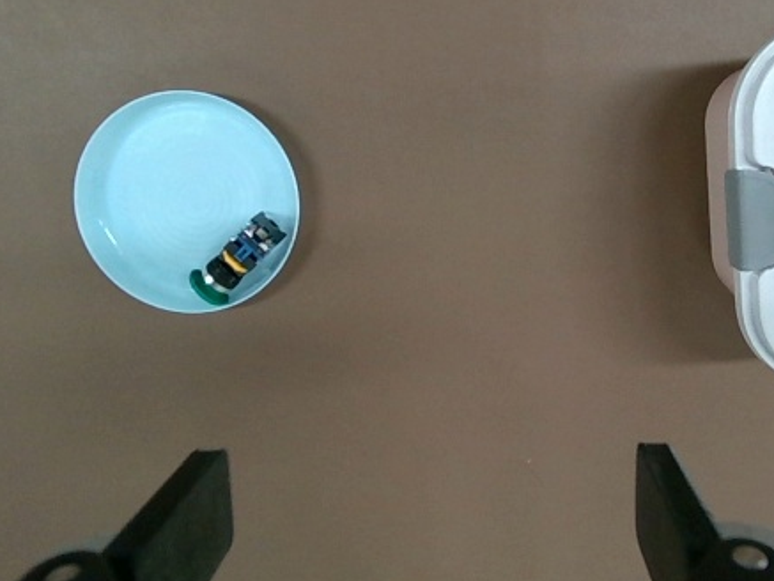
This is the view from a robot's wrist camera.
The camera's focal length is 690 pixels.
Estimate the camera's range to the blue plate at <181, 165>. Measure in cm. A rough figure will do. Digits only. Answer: 57
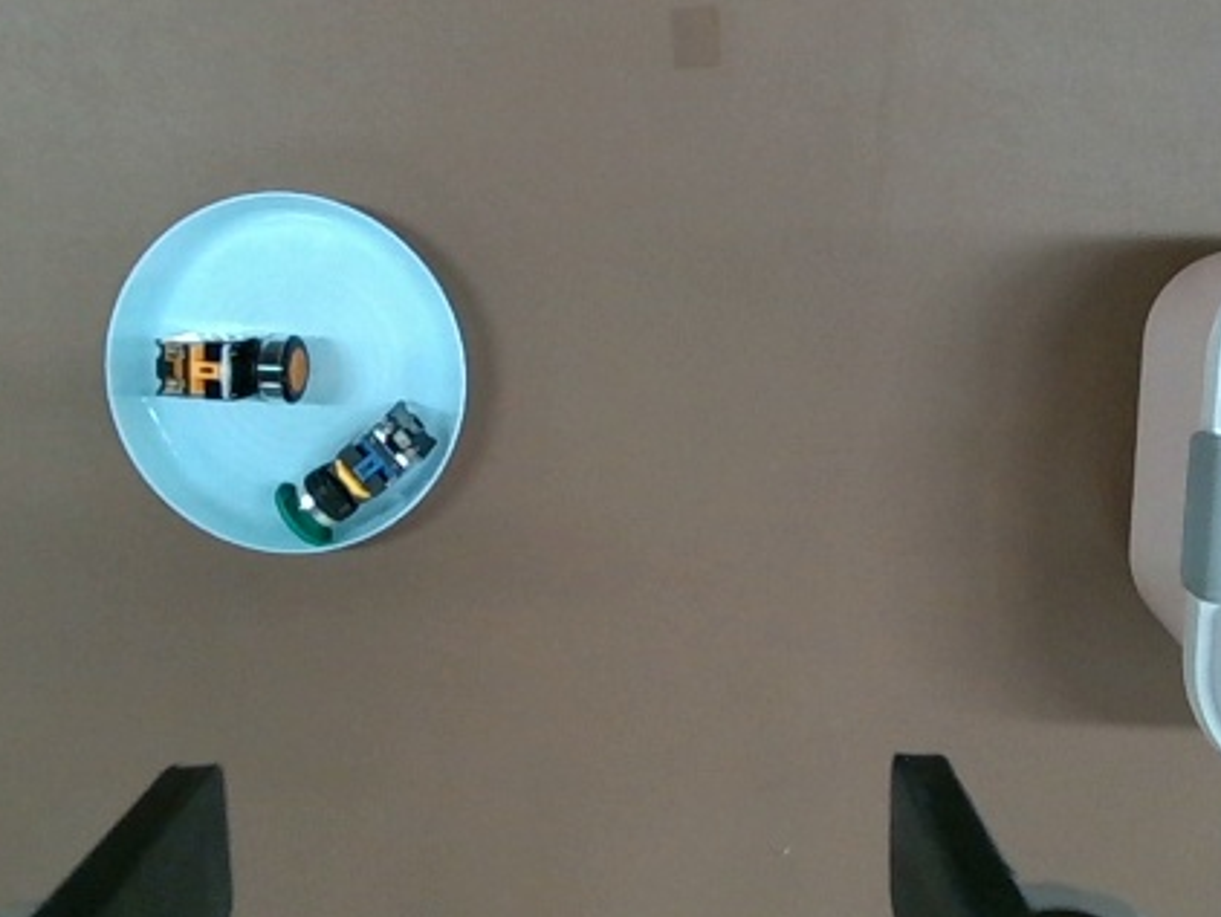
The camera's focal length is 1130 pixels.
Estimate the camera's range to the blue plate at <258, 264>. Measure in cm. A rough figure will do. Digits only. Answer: 58
